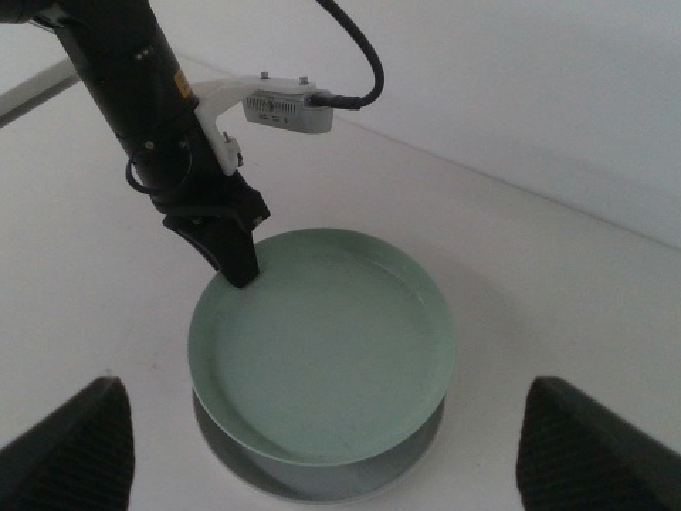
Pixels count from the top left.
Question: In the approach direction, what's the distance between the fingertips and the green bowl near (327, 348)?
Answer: Estimated 313 millimeters.

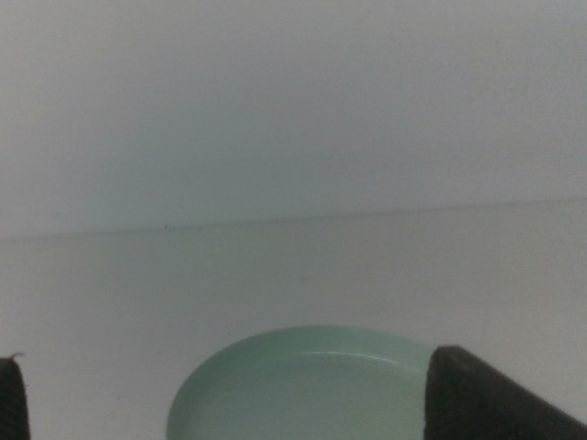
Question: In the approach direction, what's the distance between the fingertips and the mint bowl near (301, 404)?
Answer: Estimated 239 millimeters.

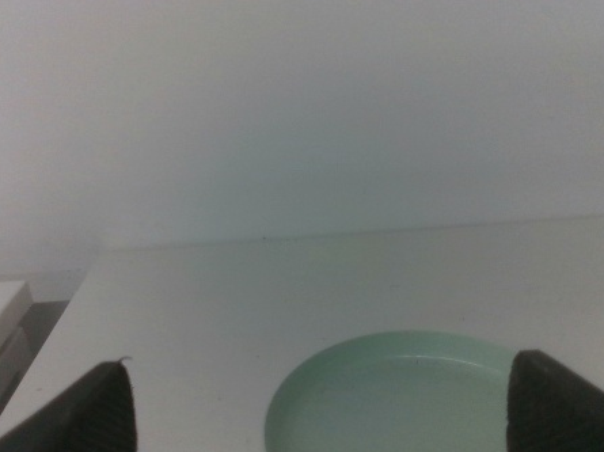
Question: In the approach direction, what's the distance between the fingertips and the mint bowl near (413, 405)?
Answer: Estimated 238 millimeters.

